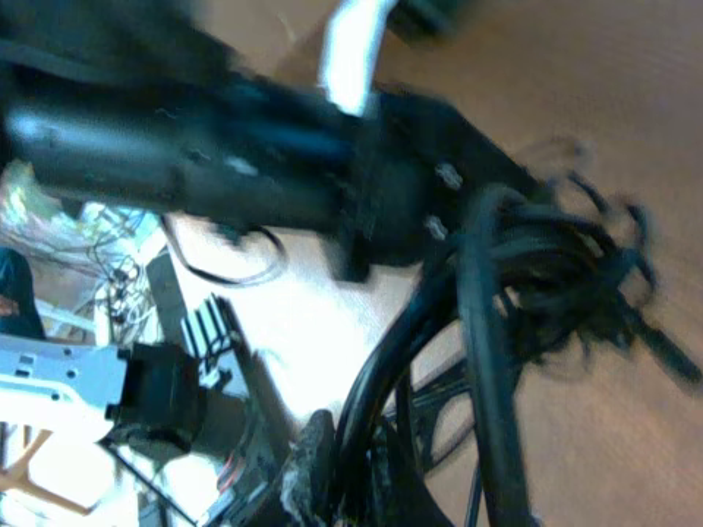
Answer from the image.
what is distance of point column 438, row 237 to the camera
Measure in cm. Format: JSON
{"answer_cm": 18.0}

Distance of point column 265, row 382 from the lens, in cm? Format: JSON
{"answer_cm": 52.8}

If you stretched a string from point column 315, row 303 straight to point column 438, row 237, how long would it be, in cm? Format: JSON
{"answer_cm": 37.0}

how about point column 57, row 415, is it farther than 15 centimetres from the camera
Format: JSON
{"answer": true}

